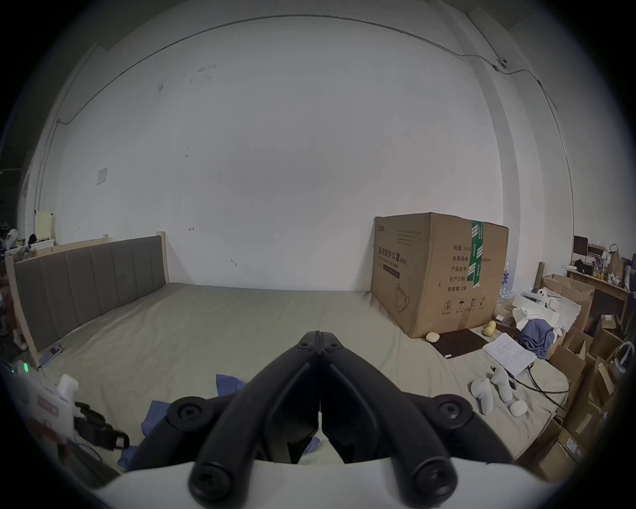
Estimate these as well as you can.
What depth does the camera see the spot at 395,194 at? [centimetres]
roughly 116.8 centimetres
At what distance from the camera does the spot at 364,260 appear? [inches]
roughly 48.6 inches
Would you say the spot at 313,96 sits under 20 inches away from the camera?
no
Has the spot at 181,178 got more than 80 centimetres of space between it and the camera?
yes
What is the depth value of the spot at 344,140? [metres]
roughly 1.097 metres
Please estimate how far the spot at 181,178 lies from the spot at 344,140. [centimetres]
roughly 119.0 centimetres
